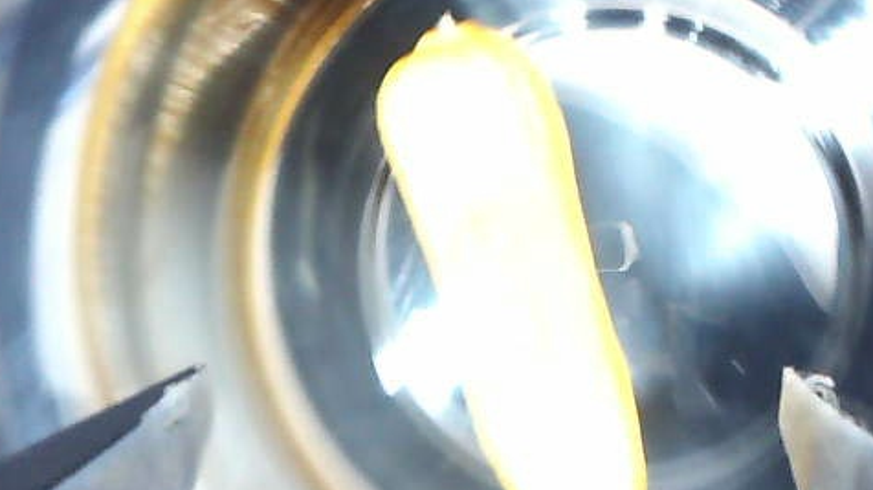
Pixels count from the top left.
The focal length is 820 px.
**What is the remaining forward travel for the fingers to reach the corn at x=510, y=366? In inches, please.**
2.0in.

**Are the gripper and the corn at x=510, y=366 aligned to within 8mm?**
No.

